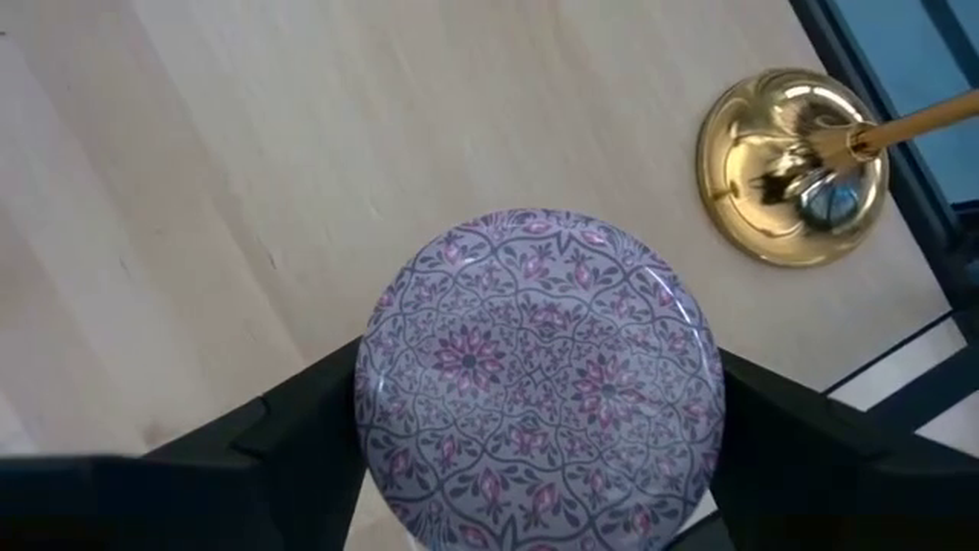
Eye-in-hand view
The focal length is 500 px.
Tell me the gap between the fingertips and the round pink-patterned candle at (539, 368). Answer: Straight-line range from the fingertips to the round pink-patterned candle at (539, 368): 0.031 m.
